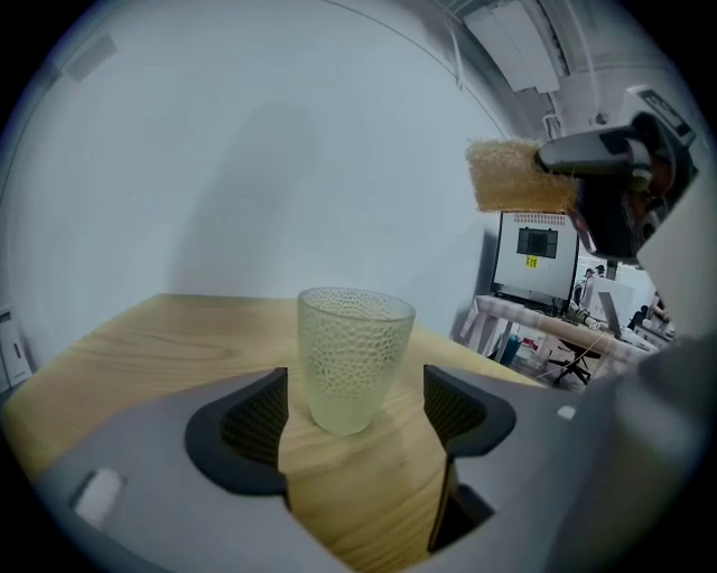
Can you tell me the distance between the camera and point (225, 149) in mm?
281

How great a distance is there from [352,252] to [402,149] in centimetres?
42.7

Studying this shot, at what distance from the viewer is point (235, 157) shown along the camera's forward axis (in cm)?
29.9

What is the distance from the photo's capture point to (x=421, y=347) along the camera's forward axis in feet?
0.870

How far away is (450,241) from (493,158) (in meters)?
0.684

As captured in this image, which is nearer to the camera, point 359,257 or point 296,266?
point 296,266

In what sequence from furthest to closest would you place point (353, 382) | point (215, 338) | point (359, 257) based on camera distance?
point (359, 257) → point (215, 338) → point (353, 382)

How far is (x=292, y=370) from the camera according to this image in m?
0.168

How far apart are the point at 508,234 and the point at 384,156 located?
76.5 cm

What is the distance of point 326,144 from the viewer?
15.39 inches

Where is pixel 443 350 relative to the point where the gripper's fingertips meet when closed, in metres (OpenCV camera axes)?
(0.134, 0.058, 0.145)

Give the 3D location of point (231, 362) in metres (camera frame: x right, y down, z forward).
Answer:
(-0.144, 0.088, 0.156)

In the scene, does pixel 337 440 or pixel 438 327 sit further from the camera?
pixel 438 327

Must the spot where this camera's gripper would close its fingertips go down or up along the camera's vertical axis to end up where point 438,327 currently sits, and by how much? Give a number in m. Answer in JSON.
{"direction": "down", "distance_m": 0.164}

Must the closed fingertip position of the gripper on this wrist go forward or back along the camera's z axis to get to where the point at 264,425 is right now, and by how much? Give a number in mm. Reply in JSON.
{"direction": "back", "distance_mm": 38}

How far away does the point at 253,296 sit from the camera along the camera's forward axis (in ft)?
1.311

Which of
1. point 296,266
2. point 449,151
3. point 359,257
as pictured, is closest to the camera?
point 296,266

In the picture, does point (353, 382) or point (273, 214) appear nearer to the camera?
point (353, 382)

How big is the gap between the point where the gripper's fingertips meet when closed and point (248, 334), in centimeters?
20.8

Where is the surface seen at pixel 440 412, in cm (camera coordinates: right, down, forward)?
(5.2, 8.0, 8.4)

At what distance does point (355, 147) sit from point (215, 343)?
0.585 meters

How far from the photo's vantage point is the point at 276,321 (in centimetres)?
28.4

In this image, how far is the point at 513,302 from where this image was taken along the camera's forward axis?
0.701 m

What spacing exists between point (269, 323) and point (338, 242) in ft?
0.972

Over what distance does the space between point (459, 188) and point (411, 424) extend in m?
0.924

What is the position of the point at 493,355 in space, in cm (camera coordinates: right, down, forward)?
(144.3, 75.4, 144.0)

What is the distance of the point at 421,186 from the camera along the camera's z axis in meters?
0.569
